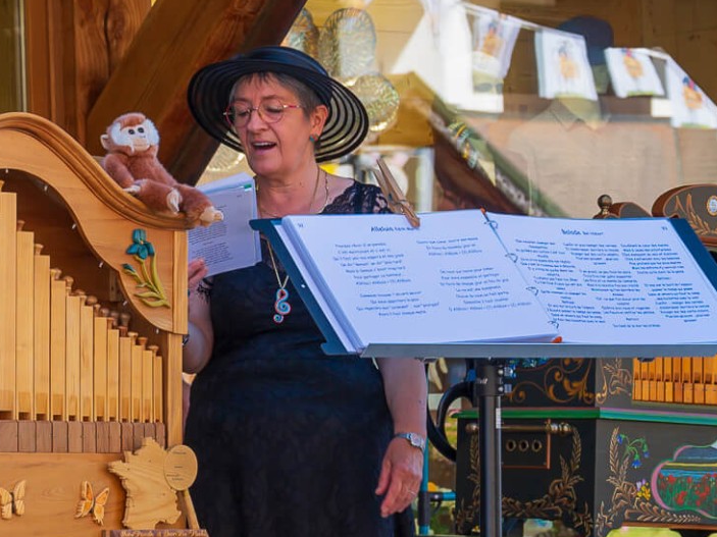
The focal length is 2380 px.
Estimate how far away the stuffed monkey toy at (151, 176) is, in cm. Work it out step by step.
Edge pixels: (116, 118), (196, 227)
Real size ≈ 24.4 cm
Apparent size = √((196 - 116)² + (227 - 118)²) = 135 px
Depth = focal length × real size / apparent size = 2380 × 24.4 / 135 = 430.2 cm
